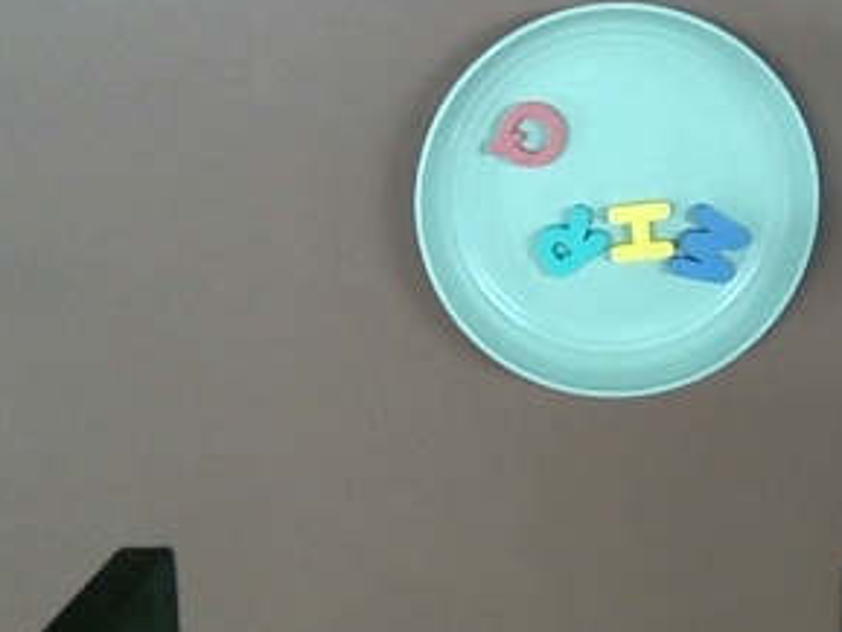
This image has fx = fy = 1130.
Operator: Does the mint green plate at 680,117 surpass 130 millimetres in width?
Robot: yes
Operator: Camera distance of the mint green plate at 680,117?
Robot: 22.5 inches
